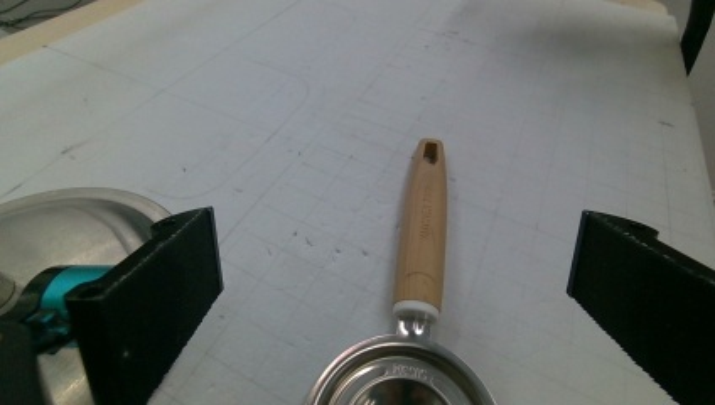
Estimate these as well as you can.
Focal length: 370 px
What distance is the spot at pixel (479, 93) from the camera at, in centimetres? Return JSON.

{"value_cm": 29.5}

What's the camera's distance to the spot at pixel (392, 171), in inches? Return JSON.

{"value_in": 9.2}

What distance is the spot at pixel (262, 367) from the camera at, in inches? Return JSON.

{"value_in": 6.0}

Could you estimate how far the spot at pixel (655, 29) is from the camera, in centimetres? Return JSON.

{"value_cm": 39.2}

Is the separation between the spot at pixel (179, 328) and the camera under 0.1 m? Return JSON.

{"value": true}

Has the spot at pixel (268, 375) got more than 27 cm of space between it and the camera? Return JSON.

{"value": false}

